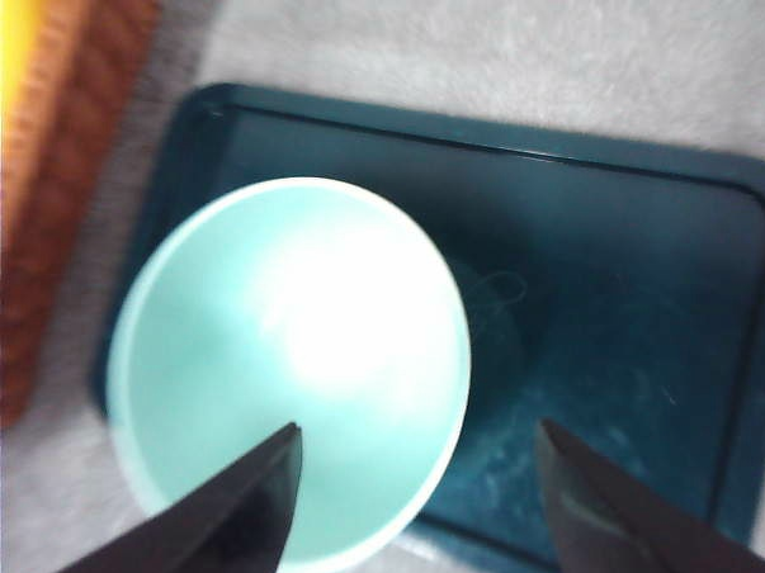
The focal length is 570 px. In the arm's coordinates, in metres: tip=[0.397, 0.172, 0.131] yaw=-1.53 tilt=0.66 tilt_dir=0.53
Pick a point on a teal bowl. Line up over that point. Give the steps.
Teal bowl: at (300, 303)
Where the gripper would land: (505, 433)
Offset right in the picture ~ -0.082 m
Offset up in the picture ~ 0.051 m
Picture right, in the arm's axes = (cos(yaw), sin(yaw)) = (cos(-1.53), sin(-1.53)) = (0.041, -0.999)
Picture up, in the arm's axes = (-sin(yaw), cos(yaw)) = (0.999, 0.041)
Move = offset right * picture right + offset up * picture up = -0.082 * (0.041, -0.999) + 0.051 * (0.999, 0.041) = (0.048, 0.084) m
New position = tip + move = (0.397, 0.172) + (0.048, 0.084) = (0.445, 0.256) m
Length of the move = sqrt(0.048**2 + 0.084**2) = 0.097 m
Already lined up (within 0.02 m)? 0.097 >= 0.02, so no
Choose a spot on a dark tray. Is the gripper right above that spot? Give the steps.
Dark tray: at (629, 273)
Where the gripper would land: (505, 433)
Offset right in the picture ~ 0.046 m
Offset up in the picture ~ 0.057 m
Picture right, in the arm's axes = (cos(yaw), sin(yaw)) = (cos(-1.53), sin(-1.53)) = (0.041, -0.999)
Picture up, in the arm's axes = (-sin(yaw), cos(yaw)) = (0.999, 0.041)
Move = offset right * picture right + offset up * picture up = 0.046 * (0.041, -0.999) + 0.057 * (0.999, 0.041) = (0.059, -0.044) m
New position = tip + move = (0.397, 0.172) + (0.059, -0.044) = (0.456, 0.128) m
Length of the move = sqrt(0.059**2 + (-0.044)**2) = 0.074 m
Lined up (within 0.02 m)? 0.074 >= 0.02, so no
